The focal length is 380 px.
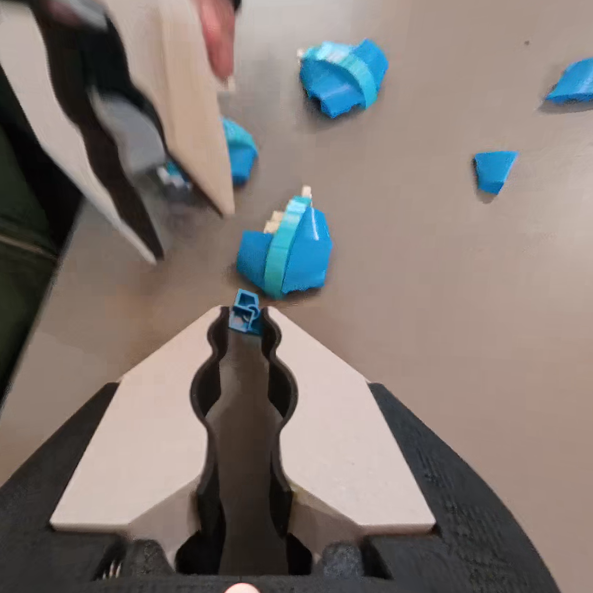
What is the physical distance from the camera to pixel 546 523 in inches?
4.69

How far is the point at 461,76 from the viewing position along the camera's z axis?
8.41 inches

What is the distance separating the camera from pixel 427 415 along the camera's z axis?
5.48 inches

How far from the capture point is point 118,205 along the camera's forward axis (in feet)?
0.463

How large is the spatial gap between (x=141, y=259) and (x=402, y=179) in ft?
0.433

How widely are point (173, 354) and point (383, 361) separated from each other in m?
0.084

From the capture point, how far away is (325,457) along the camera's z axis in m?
0.073

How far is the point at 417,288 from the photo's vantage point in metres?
0.164

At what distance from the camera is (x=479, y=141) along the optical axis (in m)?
0.193

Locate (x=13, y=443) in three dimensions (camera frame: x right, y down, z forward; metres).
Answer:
(-0.133, 0.069, 0.155)

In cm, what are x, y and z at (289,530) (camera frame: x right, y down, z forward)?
(-0.2, 4.7, 7.1)

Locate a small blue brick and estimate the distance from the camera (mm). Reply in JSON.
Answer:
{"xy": [244, 314], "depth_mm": 152}

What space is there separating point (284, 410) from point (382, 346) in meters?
0.065

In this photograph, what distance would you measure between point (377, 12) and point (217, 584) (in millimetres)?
288

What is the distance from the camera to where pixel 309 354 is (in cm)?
10.6
